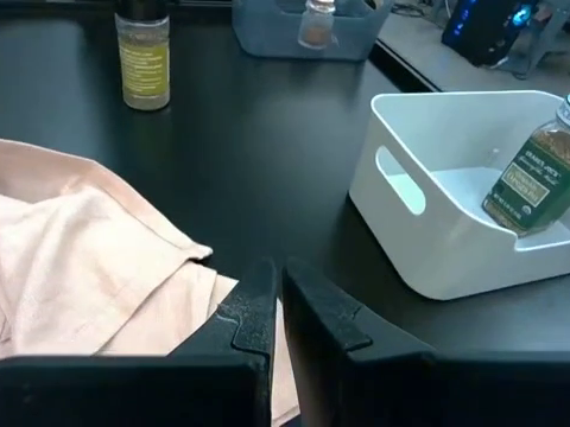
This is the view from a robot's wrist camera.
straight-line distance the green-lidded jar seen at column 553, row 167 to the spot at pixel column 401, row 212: 120 millimeters.
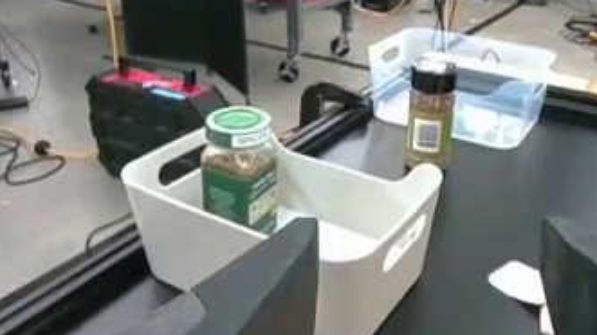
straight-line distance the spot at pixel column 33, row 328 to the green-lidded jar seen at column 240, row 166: 161 millimeters.
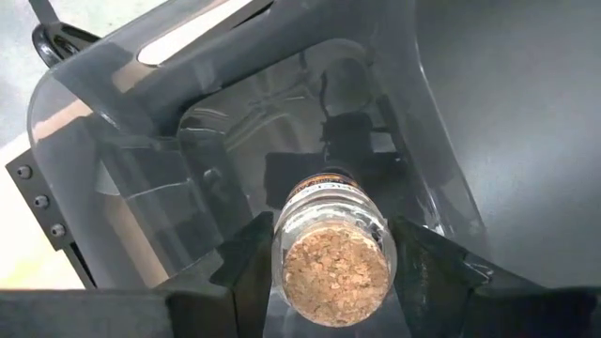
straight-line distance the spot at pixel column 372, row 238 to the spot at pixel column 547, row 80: 142 millimeters.
